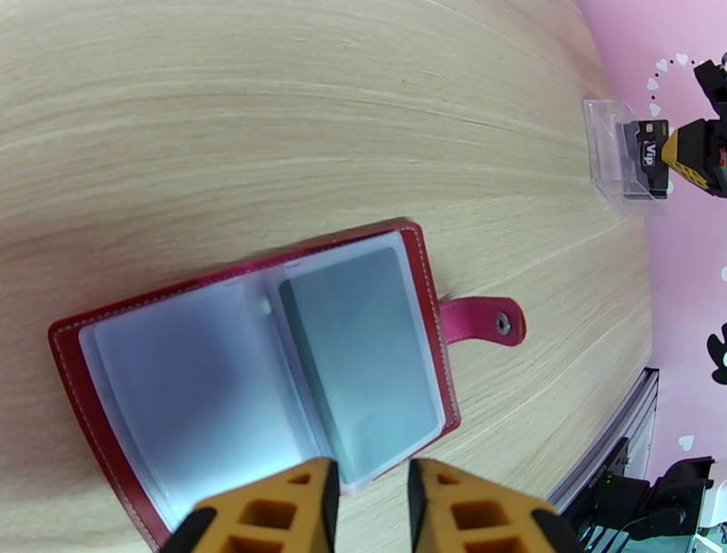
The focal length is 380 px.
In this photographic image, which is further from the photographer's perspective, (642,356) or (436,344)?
(642,356)

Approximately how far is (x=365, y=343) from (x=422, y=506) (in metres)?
0.082

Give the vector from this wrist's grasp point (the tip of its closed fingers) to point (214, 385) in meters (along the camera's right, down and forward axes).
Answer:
(-0.053, -0.015, 0.025)

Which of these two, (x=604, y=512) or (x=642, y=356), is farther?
(x=642, y=356)

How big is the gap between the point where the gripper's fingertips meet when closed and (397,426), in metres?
0.067

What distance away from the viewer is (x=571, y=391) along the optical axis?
0.883 ft

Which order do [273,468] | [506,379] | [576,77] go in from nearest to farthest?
[273,468] < [506,379] < [576,77]

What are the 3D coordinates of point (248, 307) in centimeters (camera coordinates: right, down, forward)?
(-3.9, 0.8, 12.3)

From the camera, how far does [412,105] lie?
0.180 m

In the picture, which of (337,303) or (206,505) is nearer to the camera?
(206,505)

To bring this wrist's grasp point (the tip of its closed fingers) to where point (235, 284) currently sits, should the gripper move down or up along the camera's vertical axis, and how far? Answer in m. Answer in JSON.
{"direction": "up", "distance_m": 0.048}

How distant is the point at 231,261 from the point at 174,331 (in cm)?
3.3

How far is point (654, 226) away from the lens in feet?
1.548

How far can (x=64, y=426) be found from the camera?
0.089 m

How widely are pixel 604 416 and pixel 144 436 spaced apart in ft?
1.318

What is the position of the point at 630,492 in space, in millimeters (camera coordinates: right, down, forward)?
(279, 220, 277)

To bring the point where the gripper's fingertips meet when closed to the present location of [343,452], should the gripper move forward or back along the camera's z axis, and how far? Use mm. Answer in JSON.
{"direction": "forward", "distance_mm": 51}

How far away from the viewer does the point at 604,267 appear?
31.8 cm

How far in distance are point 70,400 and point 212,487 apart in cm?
5.8

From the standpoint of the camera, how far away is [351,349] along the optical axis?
0.475 ft

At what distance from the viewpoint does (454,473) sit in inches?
3.13

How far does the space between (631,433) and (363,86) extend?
52.2 cm

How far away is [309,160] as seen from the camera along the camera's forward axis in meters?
0.147

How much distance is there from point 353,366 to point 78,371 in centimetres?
10.1

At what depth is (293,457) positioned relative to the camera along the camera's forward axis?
0.130 m

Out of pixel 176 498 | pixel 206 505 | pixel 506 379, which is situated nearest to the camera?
pixel 206 505

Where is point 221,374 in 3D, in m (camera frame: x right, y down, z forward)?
(-0.048, 0.029, 0.117)
